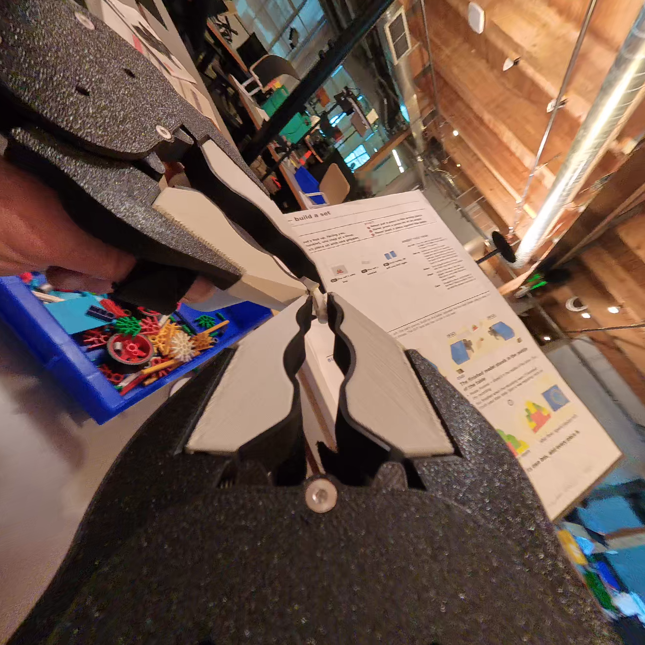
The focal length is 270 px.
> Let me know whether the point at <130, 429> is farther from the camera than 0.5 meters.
No.
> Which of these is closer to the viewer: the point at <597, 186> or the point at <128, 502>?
The point at <128, 502>.
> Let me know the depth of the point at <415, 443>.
Roughly 0.065 meters.
